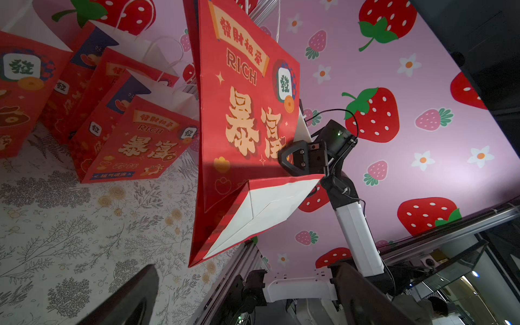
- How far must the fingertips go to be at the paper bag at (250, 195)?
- 0.061 metres
